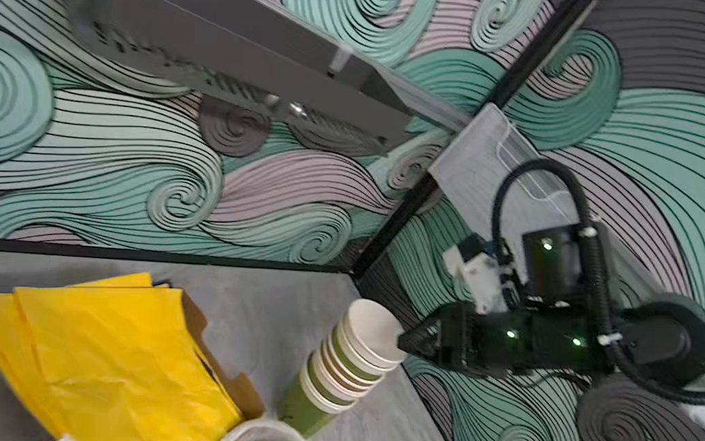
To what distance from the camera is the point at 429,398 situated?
3.131 feet

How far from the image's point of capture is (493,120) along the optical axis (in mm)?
839

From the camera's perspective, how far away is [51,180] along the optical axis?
594 millimetres

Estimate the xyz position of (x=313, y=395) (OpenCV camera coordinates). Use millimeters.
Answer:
(-54, 220, 589)

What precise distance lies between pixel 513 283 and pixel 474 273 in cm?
4.5

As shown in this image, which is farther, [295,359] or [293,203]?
[293,203]

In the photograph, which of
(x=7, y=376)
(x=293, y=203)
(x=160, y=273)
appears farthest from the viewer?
(x=293, y=203)

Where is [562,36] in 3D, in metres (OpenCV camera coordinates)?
(0.356, -0.286, 0.875)

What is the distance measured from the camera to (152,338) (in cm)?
54.0

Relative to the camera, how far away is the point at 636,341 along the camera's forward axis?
381 millimetres

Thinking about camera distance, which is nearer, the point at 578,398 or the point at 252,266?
the point at 578,398

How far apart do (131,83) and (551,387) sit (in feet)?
2.593

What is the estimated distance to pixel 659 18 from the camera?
2.595ft

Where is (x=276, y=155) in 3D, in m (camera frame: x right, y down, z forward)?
(-0.130, -0.095, 0.776)

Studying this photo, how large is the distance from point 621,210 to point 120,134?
76.2 centimetres

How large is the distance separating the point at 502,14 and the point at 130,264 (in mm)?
698

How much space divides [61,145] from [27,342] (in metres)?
0.264

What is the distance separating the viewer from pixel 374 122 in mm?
595

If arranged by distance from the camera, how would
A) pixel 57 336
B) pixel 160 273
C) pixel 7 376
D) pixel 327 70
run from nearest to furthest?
pixel 7 376 < pixel 57 336 < pixel 327 70 < pixel 160 273

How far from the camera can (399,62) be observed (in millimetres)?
770

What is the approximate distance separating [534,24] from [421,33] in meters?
0.239

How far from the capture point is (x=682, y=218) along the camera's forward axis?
73.1 centimetres
